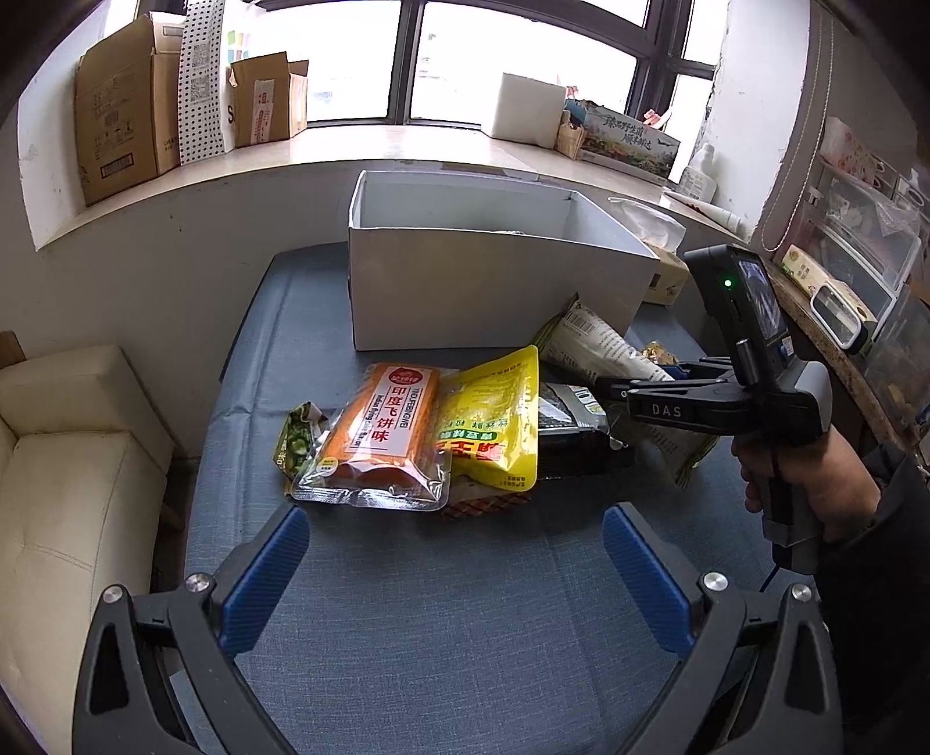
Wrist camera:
<question>Which would leave less of the scene visible when the robot holds it up to its camera, the white box at pixel [457, 261] or the crinkled yellow snack bag at pixel [489, 423]?</question>
<answer>the white box</answer>
<question>Which would you need a bigger bag to carry, the crinkled yellow snack bag at pixel [489, 423] or the white box at pixel [457, 261]?</question>
<answer>the white box</answer>
